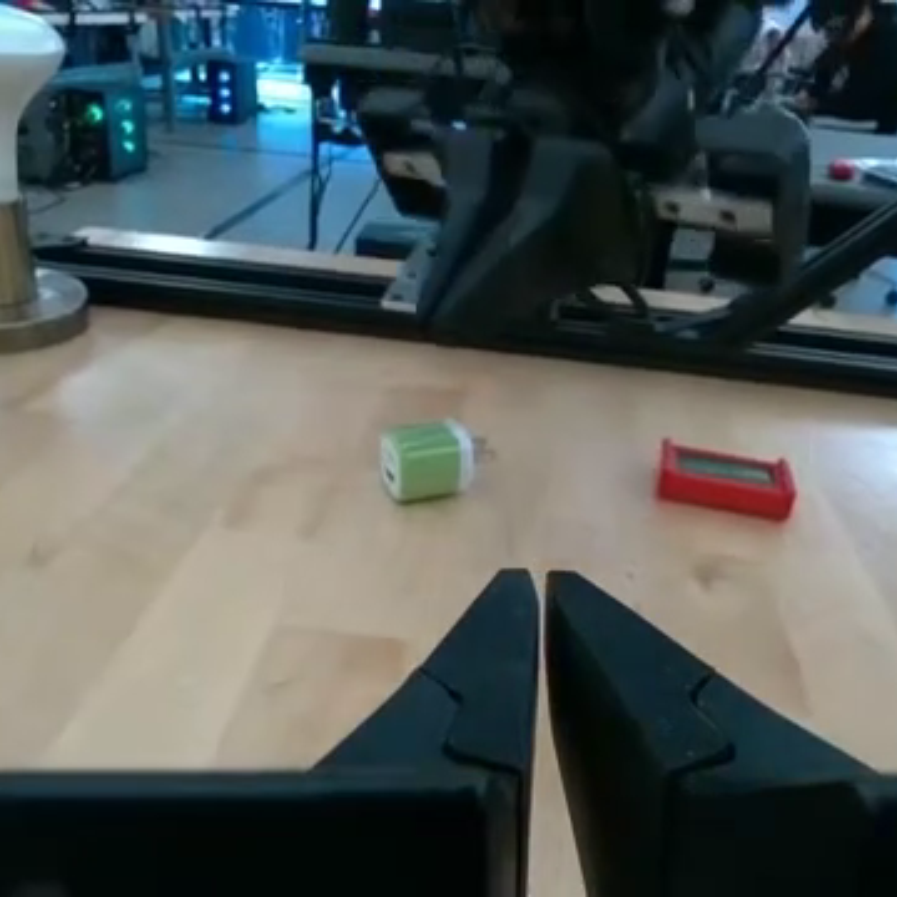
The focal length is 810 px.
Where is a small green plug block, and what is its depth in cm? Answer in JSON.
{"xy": [424, 462], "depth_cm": 35.4}
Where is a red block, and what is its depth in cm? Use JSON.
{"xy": [728, 482], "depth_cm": 37.4}
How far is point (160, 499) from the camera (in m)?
0.351
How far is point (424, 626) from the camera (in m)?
0.294
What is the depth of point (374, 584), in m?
0.313
